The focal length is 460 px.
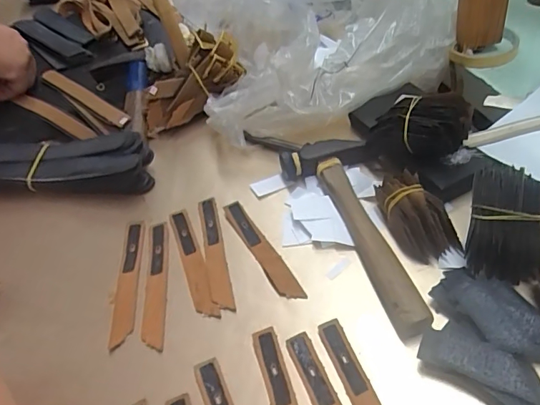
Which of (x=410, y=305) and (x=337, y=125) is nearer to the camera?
(x=410, y=305)

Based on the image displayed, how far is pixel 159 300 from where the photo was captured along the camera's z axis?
0.382 m

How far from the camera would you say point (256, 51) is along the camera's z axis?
555 mm

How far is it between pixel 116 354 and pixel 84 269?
0.095 m

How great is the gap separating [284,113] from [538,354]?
1.037 feet

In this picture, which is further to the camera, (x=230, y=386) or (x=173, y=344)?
(x=173, y=344)

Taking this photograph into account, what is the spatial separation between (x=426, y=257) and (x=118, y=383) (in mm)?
241

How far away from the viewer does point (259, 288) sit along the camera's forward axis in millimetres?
369

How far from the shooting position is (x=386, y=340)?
12.20 inches

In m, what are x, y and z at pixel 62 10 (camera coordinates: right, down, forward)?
(-0.294, -0.279, 0.758)

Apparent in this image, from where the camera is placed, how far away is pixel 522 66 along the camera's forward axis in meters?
0.449

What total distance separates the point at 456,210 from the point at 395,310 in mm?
119

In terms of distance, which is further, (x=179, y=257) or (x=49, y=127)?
(x=49, y=127)

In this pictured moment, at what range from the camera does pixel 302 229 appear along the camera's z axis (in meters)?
0.395

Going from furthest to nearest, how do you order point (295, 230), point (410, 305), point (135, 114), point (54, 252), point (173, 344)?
point (135, 114)
point (54, 252)
point (295, 230)
point (173, 344)
point (410, 305)

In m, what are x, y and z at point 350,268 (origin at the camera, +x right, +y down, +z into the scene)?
(0.065, 0.053, 0.361)

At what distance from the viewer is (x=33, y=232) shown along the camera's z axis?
1.594 ft

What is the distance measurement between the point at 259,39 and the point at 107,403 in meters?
0.403

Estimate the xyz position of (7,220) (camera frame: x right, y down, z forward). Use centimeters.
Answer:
(-24.9, 1.9, 50.5)

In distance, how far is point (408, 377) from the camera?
29.0cm

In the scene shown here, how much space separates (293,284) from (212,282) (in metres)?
0.066

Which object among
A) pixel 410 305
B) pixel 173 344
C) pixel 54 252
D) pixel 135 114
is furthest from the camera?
pixel 135 114

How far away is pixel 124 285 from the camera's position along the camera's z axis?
0.400 m
